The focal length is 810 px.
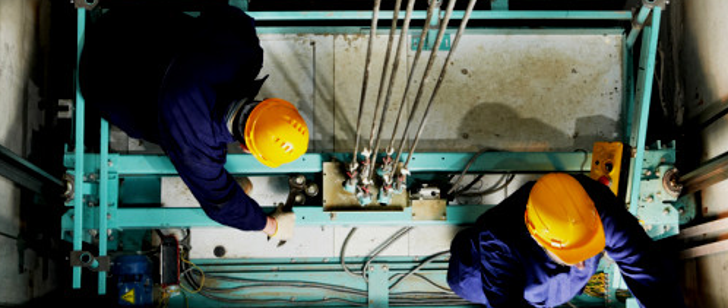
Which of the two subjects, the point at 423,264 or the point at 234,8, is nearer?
the point at 234,8

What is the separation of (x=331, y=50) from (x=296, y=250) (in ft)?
3.39

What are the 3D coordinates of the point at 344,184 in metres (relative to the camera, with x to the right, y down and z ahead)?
(-0.08, 0.14, 3.70)

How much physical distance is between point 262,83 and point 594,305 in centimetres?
200

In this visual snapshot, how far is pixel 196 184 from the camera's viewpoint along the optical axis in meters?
3.26

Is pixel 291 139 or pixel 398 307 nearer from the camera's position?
pixel 291 139

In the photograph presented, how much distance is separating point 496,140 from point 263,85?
3.82ft

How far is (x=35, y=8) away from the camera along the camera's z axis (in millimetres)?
4211

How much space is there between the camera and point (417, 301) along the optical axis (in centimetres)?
420

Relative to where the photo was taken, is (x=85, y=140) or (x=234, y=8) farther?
(x=85, y=140)

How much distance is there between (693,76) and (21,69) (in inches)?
130

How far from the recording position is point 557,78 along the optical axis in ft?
13.0

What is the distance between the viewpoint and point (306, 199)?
3.88 m

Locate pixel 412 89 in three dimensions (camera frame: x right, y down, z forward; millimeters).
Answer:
(245, -315, 3982)

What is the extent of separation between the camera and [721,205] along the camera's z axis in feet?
11.9

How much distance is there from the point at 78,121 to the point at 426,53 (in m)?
1.60

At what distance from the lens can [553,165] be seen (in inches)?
149

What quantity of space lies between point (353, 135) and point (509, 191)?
34.2 inches

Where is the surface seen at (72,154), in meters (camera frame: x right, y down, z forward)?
(-1.30, 0.00, 3.78)

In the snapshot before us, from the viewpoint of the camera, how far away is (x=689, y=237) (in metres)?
3.92

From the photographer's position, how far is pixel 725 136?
143 inches
